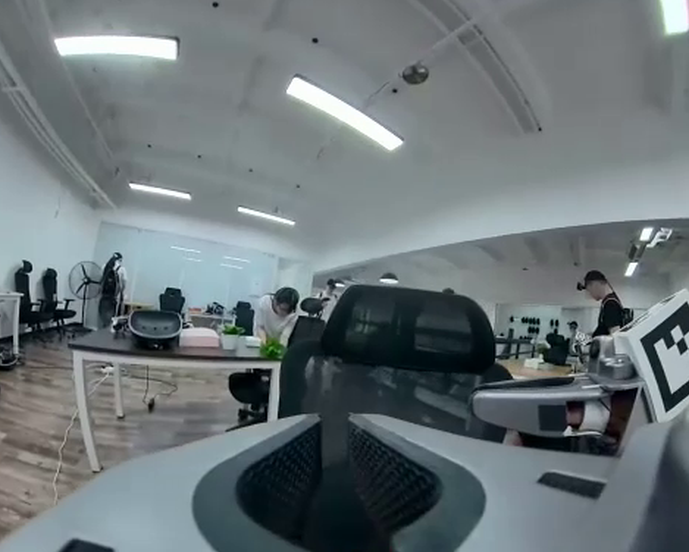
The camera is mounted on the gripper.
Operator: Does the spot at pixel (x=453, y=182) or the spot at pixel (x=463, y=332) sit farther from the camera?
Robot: the spot at pixel (x=453, y=182)
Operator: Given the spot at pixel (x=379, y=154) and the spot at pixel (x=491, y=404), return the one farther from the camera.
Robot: the spot at pixel (x=379, y=154)
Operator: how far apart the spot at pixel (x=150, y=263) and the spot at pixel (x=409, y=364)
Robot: 5.64 metres
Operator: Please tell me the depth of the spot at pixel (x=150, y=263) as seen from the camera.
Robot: 3.95 metres
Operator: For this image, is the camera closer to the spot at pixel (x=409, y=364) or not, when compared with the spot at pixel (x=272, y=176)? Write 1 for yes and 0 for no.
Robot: 1
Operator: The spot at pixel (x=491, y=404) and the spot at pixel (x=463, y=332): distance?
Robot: 0.32 metres
